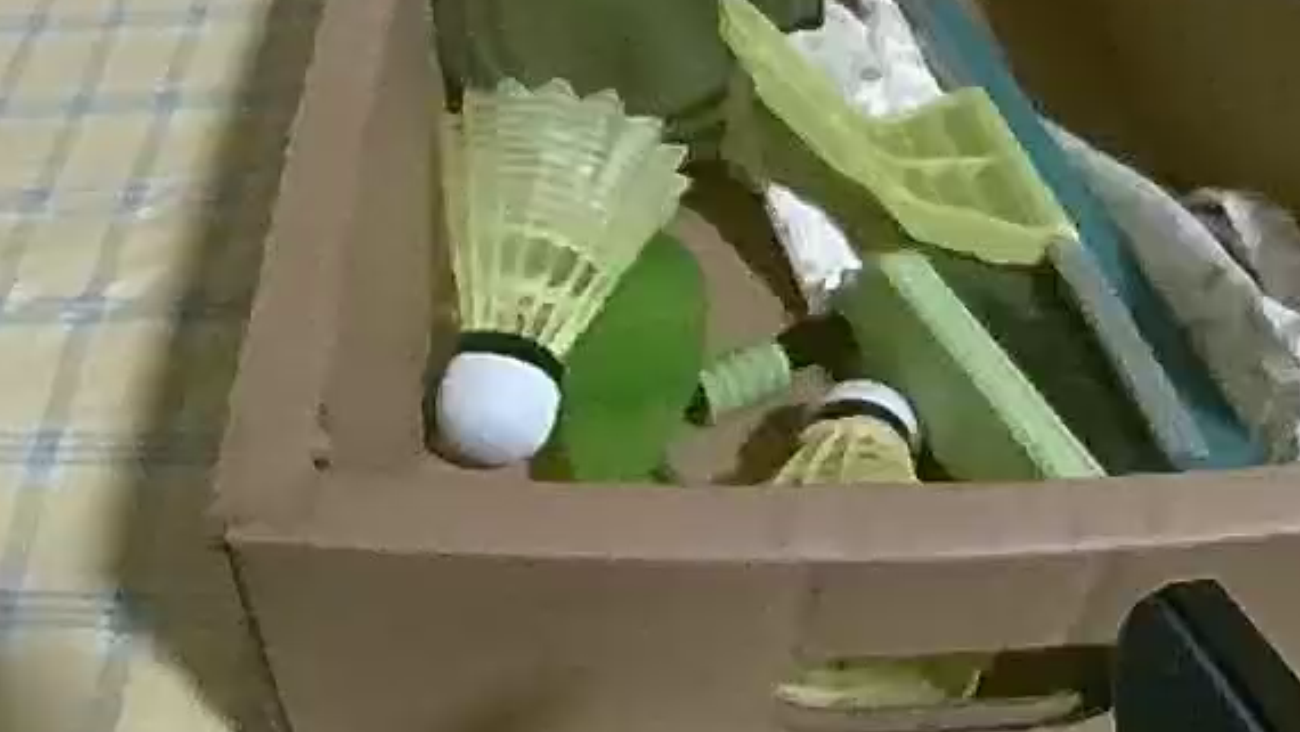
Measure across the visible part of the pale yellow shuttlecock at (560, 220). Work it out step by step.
Physical span ≈ 7.6 cm
Edge pixels: (555, 422), (564, 87)
Span in pixels = sqrt((564 - 555)^2 + (422 - 87)^2) = 335 px
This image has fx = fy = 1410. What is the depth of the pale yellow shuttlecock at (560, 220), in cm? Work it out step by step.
Distance from the camera = focal length * physical span / span in pixels = 1410 * 7.6 / 335 = 32.0 cm
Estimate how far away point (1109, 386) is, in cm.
28.3
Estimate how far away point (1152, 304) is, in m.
0.296
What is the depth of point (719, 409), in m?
0.314
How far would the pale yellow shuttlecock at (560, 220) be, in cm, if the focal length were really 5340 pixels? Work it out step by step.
Distance from the camera = focal length * physical span / span in pixels = 5340 * 7.6 / 335 = 121.1 cm
